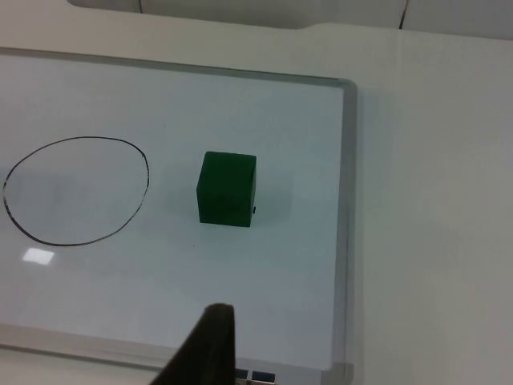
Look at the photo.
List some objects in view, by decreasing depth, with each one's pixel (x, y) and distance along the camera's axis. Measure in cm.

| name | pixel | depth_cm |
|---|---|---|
| green cube | [226, 187] | 43.2 |
| whiteboard | [148, 282] | 42.7 |

